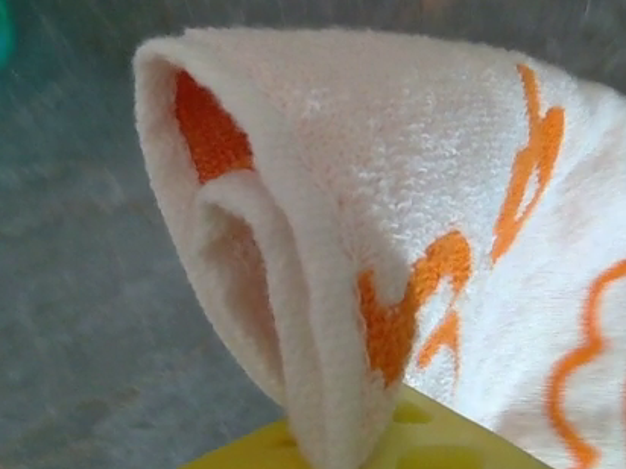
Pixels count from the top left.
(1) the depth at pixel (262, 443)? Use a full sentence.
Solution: The z-distance from the camera to pixel (262, 443) is 0.074 meters.
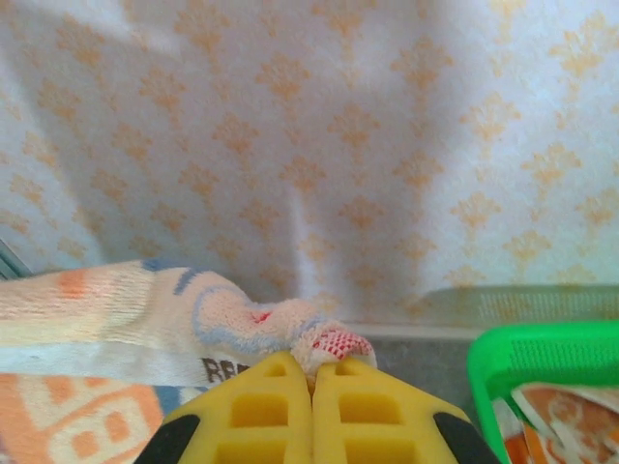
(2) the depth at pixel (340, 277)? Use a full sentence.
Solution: The z-distance from the camera to pixel (340, 277) is 0.588 meters.
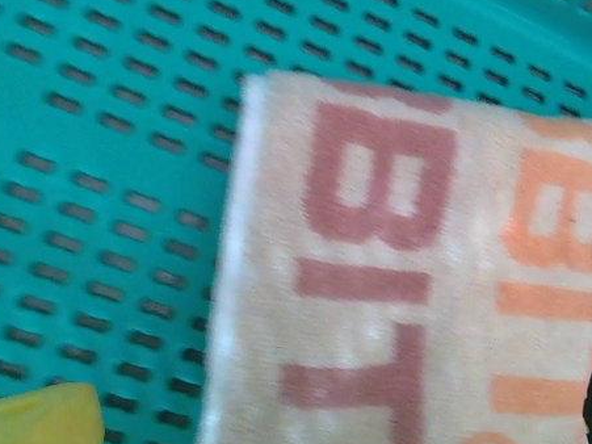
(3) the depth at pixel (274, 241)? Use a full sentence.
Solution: The z-distance from the camera to pixel (274, 241) is 0.132 meters.
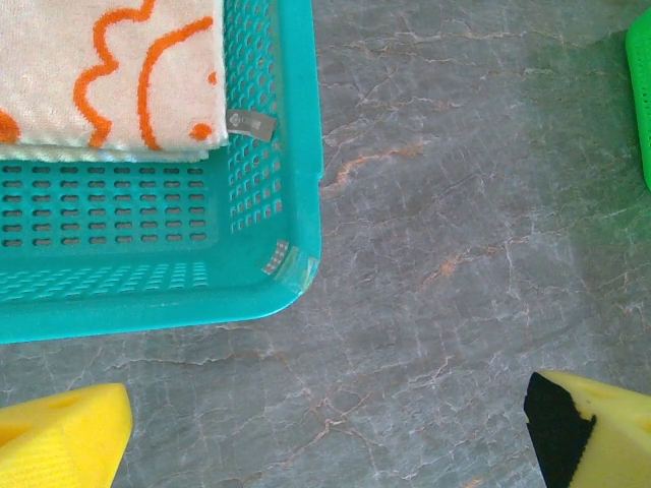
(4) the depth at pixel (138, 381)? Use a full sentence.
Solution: The z-distance from the camera to pixel (138, 381) is 0.249 meters.
